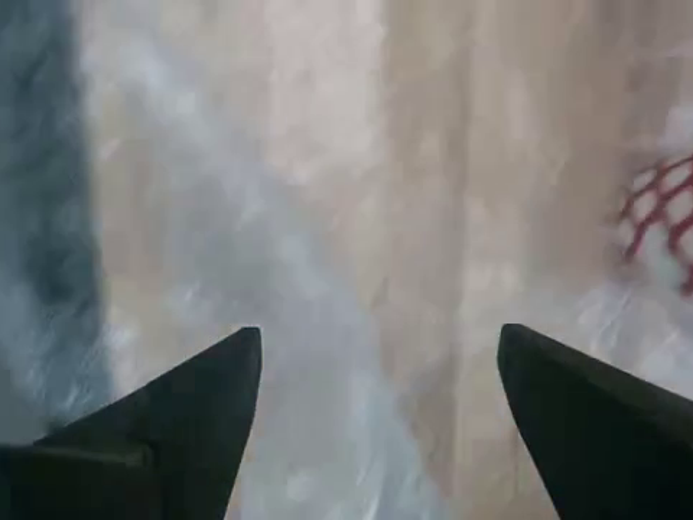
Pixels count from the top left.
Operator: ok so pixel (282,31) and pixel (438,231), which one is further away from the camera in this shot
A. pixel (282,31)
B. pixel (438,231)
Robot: B
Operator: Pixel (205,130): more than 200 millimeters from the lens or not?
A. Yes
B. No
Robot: B
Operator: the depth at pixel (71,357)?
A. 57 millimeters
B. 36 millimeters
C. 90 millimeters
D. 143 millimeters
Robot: D
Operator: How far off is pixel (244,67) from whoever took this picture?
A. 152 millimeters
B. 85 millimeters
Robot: A
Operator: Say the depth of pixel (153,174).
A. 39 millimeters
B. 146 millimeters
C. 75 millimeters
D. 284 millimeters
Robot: B
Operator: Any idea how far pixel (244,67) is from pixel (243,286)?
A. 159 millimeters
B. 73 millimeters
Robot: B
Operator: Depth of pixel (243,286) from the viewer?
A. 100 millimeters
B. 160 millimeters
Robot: B
